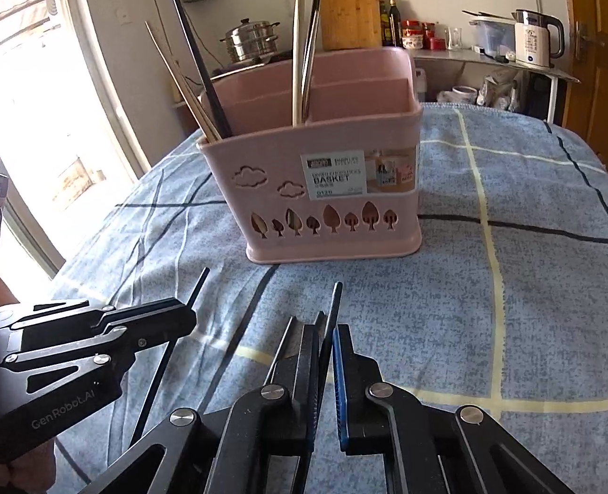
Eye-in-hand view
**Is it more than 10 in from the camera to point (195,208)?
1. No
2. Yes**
2

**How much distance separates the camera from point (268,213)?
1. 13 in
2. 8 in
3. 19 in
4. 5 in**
2

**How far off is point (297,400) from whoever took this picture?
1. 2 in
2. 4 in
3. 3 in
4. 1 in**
3

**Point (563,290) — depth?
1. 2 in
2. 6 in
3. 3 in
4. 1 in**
2

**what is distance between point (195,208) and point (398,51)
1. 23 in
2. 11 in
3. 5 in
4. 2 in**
2

